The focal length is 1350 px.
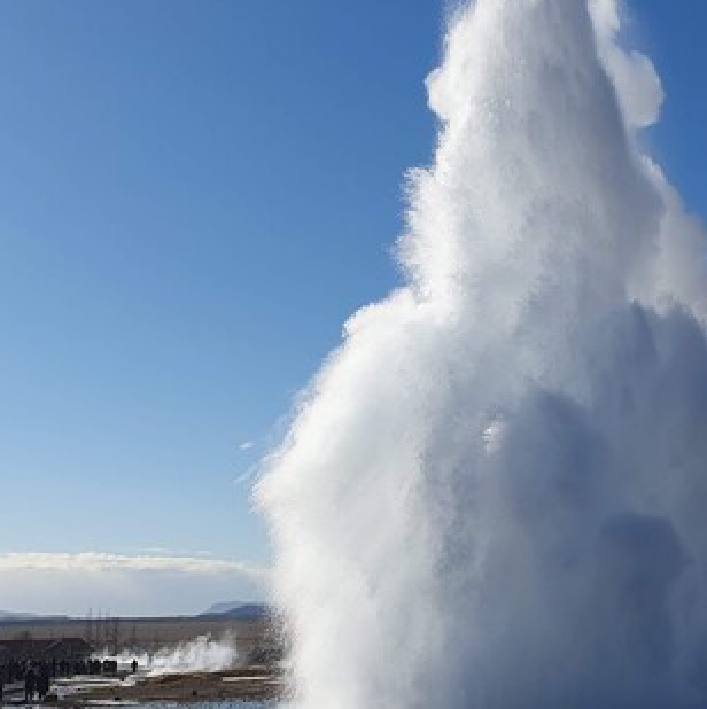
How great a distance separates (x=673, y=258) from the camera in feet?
85.2

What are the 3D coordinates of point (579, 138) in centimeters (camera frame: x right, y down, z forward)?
(404, -384, 2436)

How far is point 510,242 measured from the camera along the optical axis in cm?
2374

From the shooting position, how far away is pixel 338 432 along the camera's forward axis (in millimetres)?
23144

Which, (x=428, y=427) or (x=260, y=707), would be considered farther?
(x=260, y=707)

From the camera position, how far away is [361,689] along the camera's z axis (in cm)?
2168

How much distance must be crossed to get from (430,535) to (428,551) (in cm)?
27

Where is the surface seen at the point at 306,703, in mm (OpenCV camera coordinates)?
(-826, 6002, 23047)

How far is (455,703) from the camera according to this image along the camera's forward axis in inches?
800

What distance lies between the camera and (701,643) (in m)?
21.2

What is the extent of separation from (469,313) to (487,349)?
0.79 meters

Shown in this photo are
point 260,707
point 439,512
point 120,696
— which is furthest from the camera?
point 120,696

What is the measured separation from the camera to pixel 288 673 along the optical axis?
24843 millimetres

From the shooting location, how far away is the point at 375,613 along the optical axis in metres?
21.9

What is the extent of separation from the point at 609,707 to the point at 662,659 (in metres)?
1.43

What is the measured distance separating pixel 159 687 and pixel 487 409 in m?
30.5

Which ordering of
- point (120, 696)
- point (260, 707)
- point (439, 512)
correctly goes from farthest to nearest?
point (120, 696) → point (260, 707) → point (439, 512)

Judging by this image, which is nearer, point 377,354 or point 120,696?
point 377,354

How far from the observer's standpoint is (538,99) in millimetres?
24684

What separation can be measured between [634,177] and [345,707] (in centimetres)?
1079

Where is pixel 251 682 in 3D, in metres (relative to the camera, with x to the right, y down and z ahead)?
(-3.73, 11.89, 48.72)

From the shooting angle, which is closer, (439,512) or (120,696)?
(439,512)

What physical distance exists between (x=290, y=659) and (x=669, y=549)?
7512 millimetres
